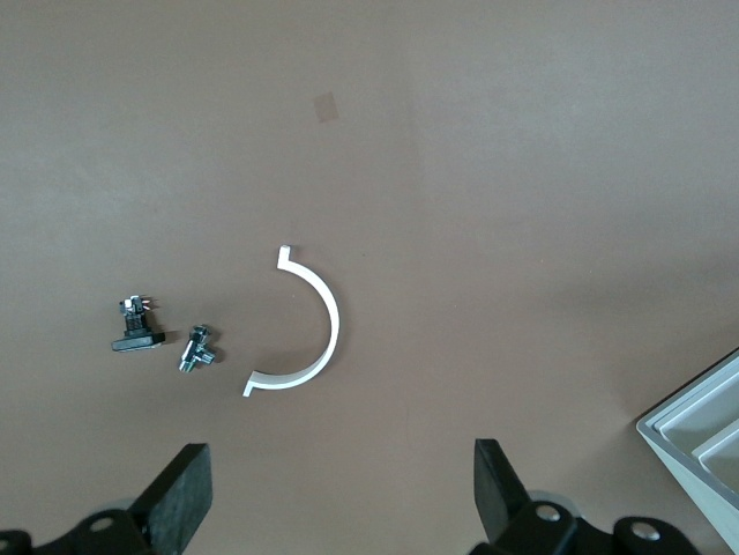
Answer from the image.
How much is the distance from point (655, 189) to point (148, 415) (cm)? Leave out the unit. 68.3
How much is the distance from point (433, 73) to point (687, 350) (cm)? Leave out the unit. 46.6
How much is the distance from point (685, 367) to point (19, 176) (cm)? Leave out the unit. 84.2
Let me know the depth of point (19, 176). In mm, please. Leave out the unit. 511
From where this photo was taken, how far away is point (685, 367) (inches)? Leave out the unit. 22.4
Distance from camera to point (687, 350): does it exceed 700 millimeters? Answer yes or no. no
